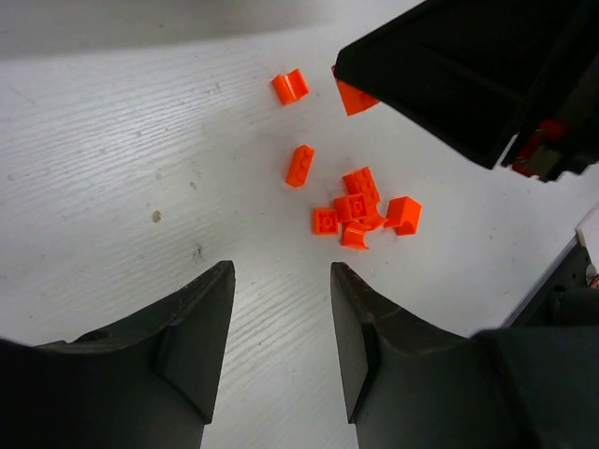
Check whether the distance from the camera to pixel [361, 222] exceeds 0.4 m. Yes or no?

no

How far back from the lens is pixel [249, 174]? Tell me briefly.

The z-distance from the camera to pixel [249, 174] is 0.205 m.

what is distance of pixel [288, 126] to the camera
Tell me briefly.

The image puts pixel [288, 126] at a depth of 0.221 m.

